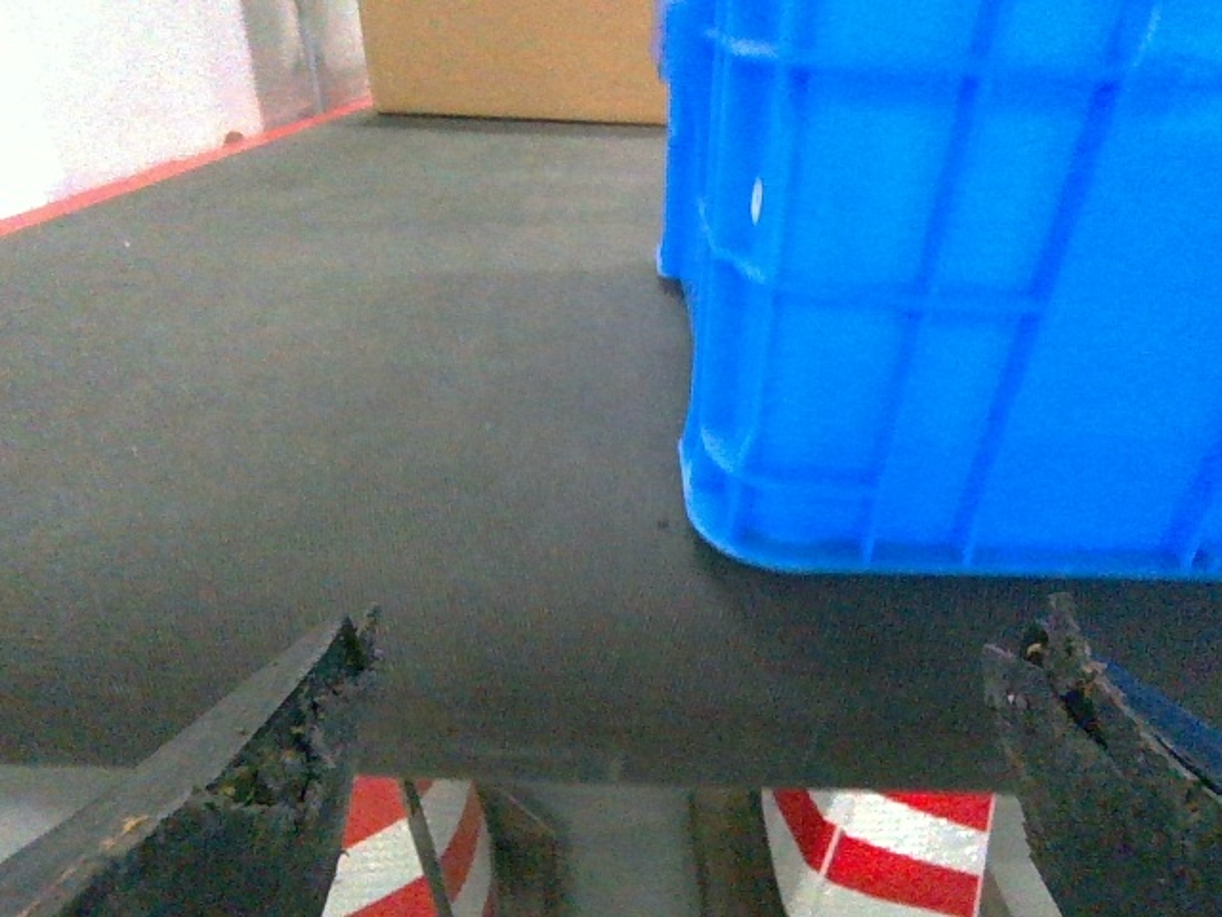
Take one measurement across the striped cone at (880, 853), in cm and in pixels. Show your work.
True span: about 22.1 cm
Opposite edges: (772, 853), (986, 853)
Apparent span = 986 - 772 = 214 px
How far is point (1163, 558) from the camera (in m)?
0.228
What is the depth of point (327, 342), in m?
0.389
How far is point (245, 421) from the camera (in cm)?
31.8
